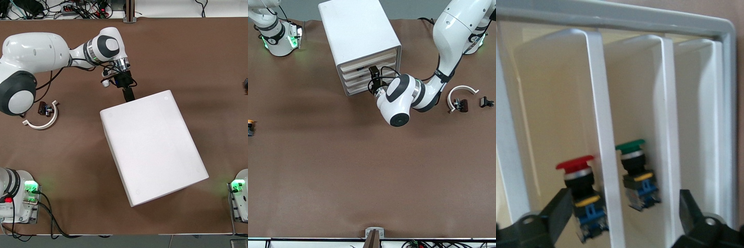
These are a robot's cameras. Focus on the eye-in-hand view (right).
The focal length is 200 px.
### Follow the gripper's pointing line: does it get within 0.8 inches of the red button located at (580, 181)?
no

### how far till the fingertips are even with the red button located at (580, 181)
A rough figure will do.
3 centimeters

